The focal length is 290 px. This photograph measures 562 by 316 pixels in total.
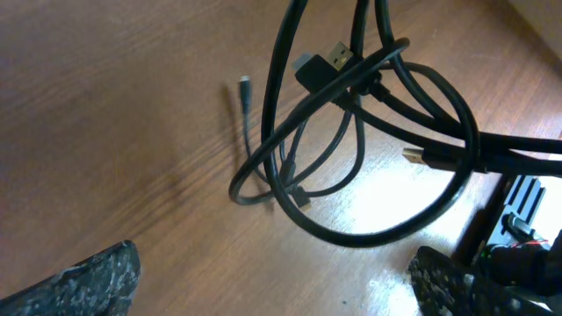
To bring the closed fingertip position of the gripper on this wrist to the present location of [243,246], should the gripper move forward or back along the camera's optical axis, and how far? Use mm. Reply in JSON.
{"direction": "forward", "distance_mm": 221}

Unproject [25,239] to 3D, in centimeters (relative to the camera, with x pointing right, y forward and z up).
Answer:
(-23.4, 25.7, -7.4)

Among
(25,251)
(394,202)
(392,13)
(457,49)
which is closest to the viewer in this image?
(25,251)

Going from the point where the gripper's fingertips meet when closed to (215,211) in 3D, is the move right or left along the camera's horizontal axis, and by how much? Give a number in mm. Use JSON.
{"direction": "left", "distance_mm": 72}

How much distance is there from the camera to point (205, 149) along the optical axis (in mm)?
330

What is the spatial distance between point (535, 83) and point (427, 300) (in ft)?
2.33

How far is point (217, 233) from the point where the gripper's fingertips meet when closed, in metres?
0.23

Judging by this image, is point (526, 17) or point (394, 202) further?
point (526, 17)

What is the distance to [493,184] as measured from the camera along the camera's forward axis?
1.526 feet

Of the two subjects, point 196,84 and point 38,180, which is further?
point 196,84

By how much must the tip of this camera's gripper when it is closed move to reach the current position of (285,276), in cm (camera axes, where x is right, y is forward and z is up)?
(0.6, 22.7, -10.0)

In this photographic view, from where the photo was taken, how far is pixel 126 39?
0.34 meters

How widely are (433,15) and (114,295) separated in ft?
2.10

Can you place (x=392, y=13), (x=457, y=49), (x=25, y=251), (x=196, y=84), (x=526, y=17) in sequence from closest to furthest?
(x=25, y=251), (x=196, y=84), (x=392, y=13), (x=457, y=49), (x=526, y=17)

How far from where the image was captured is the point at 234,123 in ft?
1.15

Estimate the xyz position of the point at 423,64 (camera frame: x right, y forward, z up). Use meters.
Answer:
(0.244, 0.487, 0.162)

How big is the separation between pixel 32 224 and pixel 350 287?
0.34 metres

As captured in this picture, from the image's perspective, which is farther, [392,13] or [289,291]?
[392,13]

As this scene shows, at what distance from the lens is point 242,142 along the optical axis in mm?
347

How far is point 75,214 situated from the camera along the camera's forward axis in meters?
0.27

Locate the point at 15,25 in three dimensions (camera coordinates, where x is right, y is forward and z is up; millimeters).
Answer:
(-283, 301, 141)

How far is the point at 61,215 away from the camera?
0.27 m

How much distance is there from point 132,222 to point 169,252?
0.157ft

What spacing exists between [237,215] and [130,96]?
0.18m

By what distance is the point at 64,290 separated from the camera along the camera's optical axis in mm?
62

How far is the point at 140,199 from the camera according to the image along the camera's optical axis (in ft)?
0.97

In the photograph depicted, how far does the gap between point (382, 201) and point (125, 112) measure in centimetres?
33.8
